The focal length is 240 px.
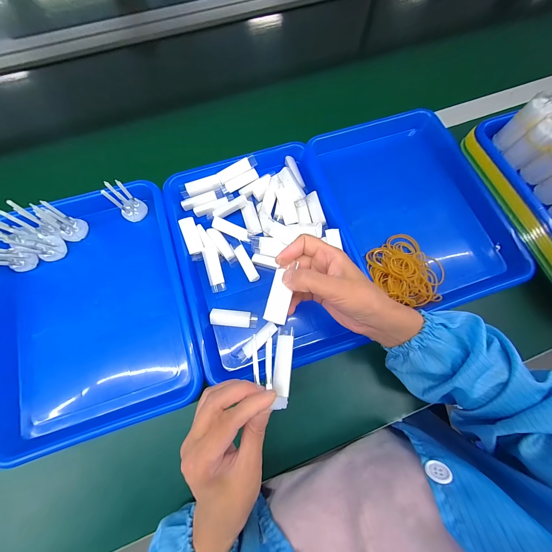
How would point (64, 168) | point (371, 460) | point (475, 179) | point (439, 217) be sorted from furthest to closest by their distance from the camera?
point (64, 168) > point (439, 217) > point (475, 179) > point (371, 460)

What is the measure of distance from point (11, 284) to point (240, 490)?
40.6 cm

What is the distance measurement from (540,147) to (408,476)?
0.458 meters

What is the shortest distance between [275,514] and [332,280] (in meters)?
0.224

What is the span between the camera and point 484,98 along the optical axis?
0.534m

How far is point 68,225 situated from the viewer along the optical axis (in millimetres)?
352

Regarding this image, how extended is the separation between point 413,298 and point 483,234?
0.181 metres

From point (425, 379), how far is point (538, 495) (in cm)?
11.2

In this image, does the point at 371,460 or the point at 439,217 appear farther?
the point at 439,217

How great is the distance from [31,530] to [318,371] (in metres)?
1.173

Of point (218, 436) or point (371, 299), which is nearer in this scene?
point (218, 436)

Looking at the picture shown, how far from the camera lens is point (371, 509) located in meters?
0.204

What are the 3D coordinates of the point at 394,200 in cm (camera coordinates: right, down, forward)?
(25.1, -16.1, 50.8)

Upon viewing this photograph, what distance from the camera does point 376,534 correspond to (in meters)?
0.187

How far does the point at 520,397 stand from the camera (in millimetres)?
233

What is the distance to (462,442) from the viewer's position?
0.976ft

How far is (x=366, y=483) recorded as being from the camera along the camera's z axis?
0.226 m

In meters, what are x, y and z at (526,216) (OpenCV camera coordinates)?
(0.369, -0.087, 0.352)

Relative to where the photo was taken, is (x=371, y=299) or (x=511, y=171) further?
(x=511, y=171)

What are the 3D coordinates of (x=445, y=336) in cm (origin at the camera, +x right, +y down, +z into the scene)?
(17.3, 6.1, 24.3)

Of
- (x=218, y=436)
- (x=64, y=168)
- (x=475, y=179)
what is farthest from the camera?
(x=64, y=168)

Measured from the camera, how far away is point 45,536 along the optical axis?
78.9 centimetres

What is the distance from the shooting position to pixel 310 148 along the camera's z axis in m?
0.396
